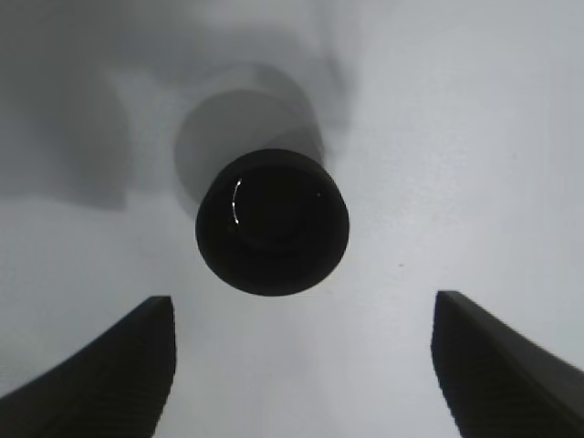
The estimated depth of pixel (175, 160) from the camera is 8 inches.
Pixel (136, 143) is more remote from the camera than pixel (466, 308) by 3 inches.
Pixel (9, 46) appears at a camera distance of 7 inches.
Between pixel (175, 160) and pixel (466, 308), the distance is 5 inches.
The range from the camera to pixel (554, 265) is 9 inches.
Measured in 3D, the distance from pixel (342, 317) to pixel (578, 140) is 5 inches.
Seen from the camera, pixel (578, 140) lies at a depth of 8 inches.
